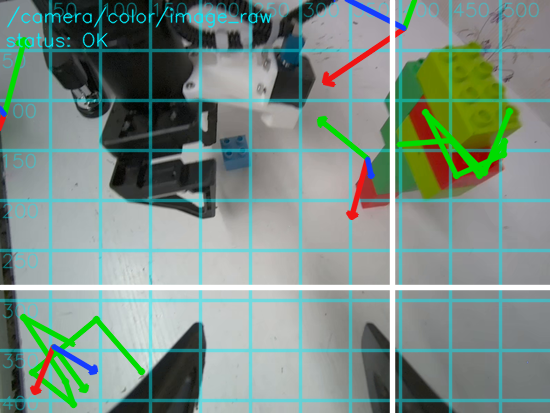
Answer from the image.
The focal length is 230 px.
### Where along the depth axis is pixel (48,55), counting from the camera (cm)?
25.8

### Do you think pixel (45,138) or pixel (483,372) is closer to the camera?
pixel (483,372)

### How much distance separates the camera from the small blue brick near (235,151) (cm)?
28.2

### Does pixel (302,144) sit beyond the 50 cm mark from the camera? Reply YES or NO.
NO

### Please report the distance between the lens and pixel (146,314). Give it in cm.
22.8

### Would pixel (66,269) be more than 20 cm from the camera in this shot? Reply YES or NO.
YES

